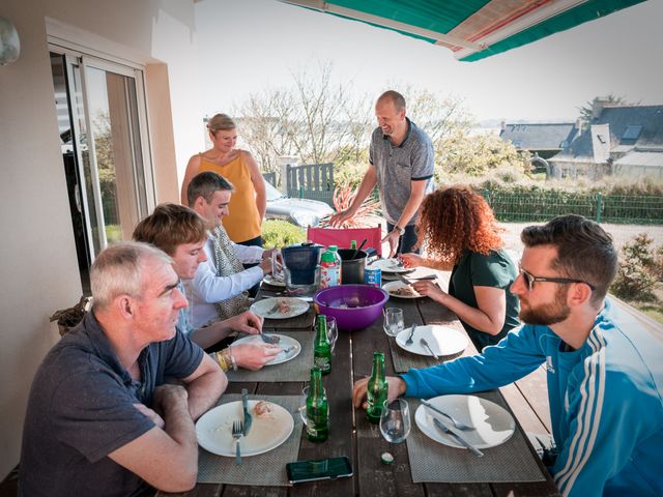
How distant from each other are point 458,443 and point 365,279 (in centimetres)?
127

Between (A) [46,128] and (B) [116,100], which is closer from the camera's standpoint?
(A) [46,128]

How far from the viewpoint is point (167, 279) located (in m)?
1.24

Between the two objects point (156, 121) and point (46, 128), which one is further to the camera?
point (156, 121)

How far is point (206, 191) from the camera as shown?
2420 millimetres

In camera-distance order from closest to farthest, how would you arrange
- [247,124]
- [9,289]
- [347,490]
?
[347,490] → [9,289] → [247,124]

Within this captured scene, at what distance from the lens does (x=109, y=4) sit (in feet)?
10.6

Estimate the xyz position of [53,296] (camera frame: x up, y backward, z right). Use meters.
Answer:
(-0.28, -2.61, -1.60)

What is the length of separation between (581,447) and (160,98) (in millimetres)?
4365

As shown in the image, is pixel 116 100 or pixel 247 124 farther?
pixel 247 124

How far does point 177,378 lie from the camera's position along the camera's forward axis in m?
1.51

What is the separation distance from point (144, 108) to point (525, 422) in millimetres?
4027

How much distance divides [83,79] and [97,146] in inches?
19.7

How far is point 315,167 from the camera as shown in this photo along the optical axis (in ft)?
29.2

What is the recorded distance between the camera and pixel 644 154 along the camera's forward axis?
7824 millimetres

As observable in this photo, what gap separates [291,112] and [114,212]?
8.24 metres

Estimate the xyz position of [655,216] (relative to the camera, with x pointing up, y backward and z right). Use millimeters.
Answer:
(465, -6668, 4768)

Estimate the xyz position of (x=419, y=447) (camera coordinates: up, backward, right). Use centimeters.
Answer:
(-51, -116, 23)

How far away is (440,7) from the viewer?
328cm

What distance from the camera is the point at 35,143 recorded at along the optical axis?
2467mm

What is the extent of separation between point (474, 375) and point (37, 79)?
8.78 ft

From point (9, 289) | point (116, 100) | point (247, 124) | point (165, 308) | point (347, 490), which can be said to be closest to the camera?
point (347, 490)

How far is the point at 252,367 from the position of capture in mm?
1606
